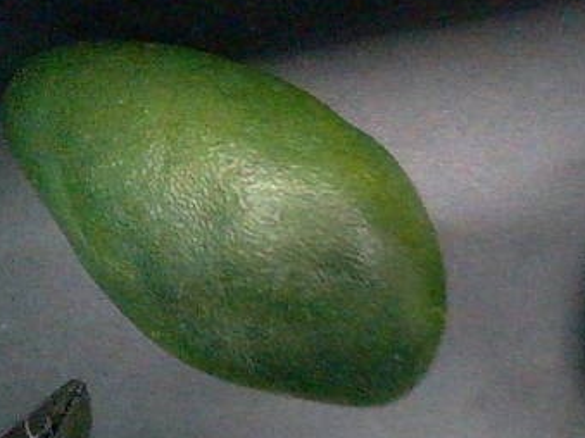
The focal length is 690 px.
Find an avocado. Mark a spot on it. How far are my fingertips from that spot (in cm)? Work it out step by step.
Where the fingertips would meet: pixel (370, 410), depth ≈ 10.0 cm
Avocado: pixel (232, 221), depth ≈ 11.1 cm
Forward = object depth - fingertip depth = 11.1 - 10.0 = 1.1 cm
Right of the fingertips ≈ -2.1 cm
Down from the fingertips ≈ -2.8 cm
Straight-line distance = √(forward² + right² + down²) = √(1.1² + (-2.1)² + (-2.8)²) = 3.7 cm
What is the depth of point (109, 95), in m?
0.12
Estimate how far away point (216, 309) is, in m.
0.12
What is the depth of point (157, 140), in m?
0.11
